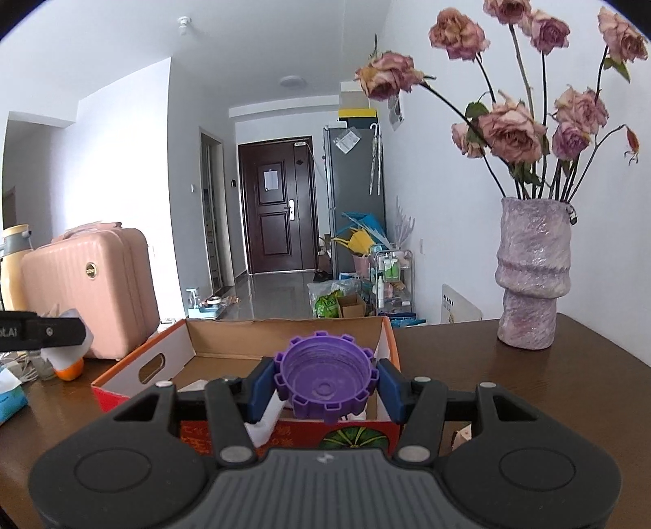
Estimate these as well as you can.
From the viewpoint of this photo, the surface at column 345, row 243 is 2.70 metres away.
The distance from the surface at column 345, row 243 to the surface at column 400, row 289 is 0.91 metres.
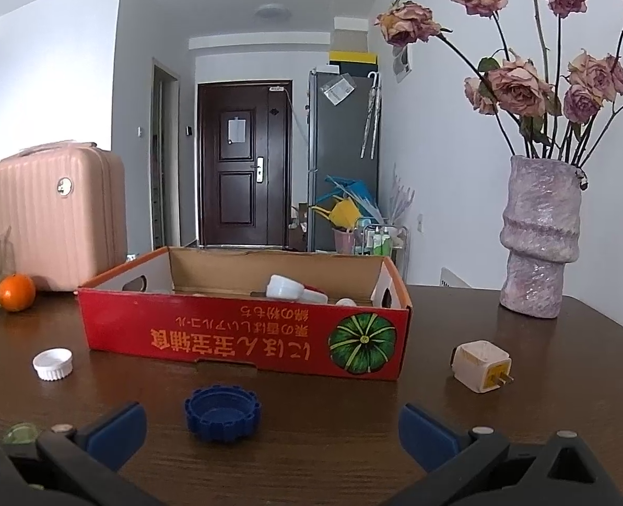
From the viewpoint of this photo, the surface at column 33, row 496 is 0.04 metres away.
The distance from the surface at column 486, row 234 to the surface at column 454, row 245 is 0.28 metres.
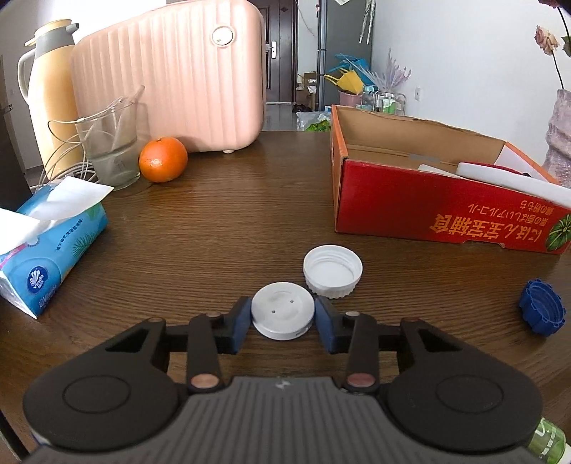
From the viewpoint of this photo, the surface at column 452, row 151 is 0.36 metres away.
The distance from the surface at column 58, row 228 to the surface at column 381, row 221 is 0.28 metres.
